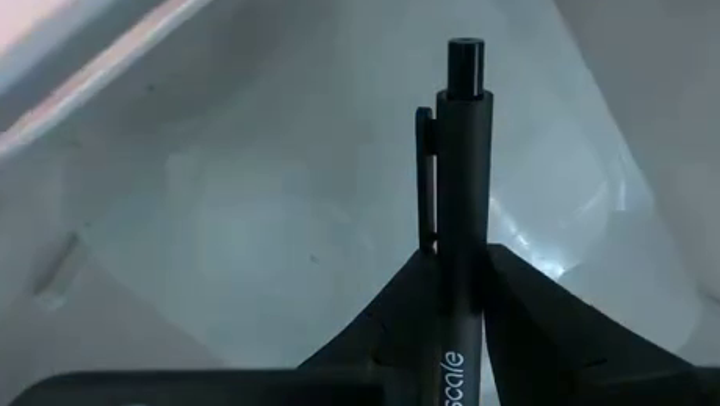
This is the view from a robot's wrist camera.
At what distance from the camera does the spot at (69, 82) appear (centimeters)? 11.3
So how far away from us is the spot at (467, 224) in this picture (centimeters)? 9.0
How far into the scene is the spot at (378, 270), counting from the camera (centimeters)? 14.6
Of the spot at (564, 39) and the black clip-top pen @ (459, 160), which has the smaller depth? black clip-top pen @ (459, 160)
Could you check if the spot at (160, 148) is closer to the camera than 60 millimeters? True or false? False.
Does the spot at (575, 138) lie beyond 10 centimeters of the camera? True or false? True.
